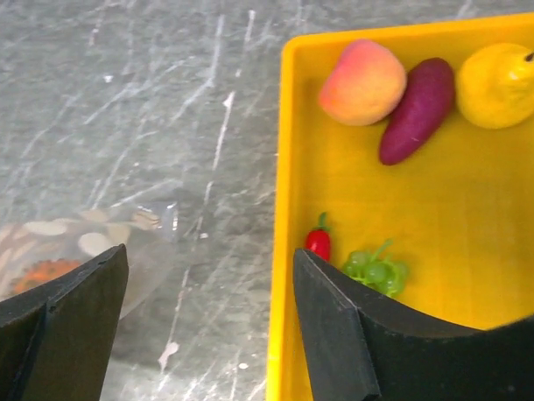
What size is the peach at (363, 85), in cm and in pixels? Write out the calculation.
True span ≈ 6.7 cm
Endpoints: (334, 68), (396, 104)
Span in pixels = √((396 − 334)² + (104 − 68)²) = 72 px
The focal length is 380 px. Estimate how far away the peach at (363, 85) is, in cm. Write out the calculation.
Distance = focal length × true span ÷ span in pixels = 380 × 6.7 ÷ 72 = 35.4 cm
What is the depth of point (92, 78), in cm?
51.7
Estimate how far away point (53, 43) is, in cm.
55.0
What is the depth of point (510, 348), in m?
0.041
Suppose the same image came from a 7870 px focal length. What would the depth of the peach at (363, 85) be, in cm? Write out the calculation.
Distance = focal length × true span ÷ span in pixels = 7870 × 6.7 ÷ 72 = 732.3 cm
